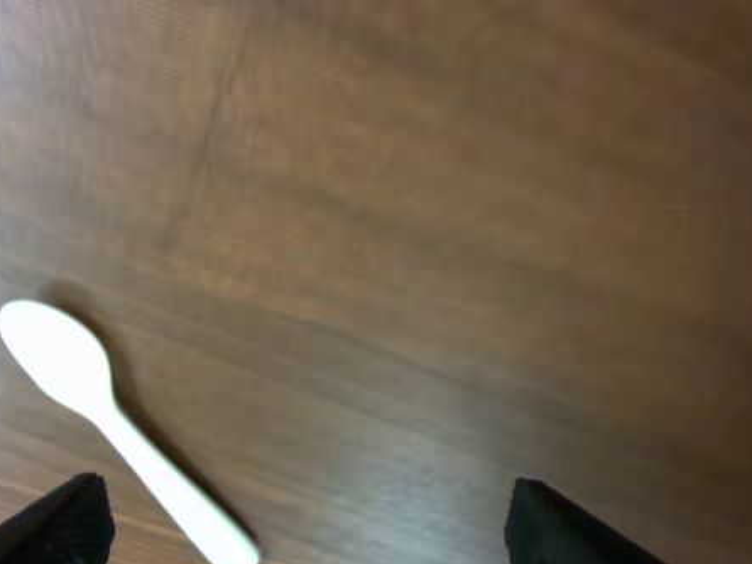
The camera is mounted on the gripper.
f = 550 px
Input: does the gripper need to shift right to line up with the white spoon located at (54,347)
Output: no
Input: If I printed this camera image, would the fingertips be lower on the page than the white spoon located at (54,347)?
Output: yes
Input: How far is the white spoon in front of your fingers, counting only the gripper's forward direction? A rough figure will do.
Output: 5 in
